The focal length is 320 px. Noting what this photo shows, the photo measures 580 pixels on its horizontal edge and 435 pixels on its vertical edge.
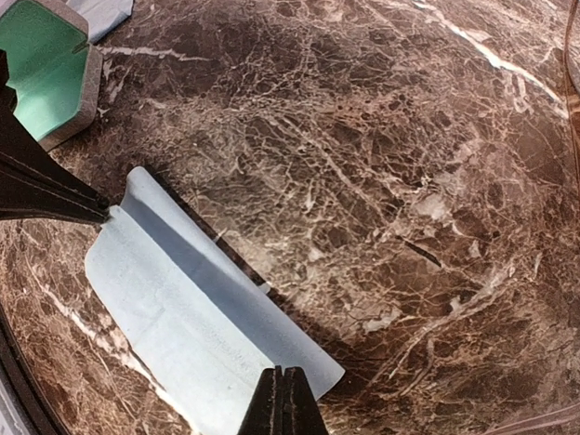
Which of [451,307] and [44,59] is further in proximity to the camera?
[44,59]

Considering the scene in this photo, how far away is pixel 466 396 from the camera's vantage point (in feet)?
0.336

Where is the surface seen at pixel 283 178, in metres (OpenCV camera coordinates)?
(-0.003, -0.016, 0.136)

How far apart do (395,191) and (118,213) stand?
5.34 inches

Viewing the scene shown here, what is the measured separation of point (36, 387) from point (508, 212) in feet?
0.989

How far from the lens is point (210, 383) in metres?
0.128

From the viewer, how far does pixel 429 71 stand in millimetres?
128

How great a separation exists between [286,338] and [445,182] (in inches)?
3.56

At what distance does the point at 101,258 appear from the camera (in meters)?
0.152

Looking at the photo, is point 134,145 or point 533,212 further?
point 134,145

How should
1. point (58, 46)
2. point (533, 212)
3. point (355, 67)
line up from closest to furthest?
point (533, 212) < point (355, 67) < point (58, 46)

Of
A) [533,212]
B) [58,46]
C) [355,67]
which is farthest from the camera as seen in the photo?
[58,46]

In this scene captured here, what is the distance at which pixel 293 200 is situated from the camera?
0.437 feet

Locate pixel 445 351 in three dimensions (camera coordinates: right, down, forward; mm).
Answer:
(62, 53, 108)

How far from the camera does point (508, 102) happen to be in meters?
0.117

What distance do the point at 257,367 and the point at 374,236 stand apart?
0.238ft

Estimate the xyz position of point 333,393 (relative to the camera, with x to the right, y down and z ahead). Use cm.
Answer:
(1.8, 7.2, 11.6)

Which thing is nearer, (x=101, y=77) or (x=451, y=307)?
(x=451, y=307)

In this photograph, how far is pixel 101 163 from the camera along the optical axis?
0.165 meters

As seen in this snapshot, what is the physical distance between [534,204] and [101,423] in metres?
0.251

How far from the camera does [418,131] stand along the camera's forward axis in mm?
125

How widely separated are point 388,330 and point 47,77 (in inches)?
10.84

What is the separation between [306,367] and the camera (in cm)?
11.9
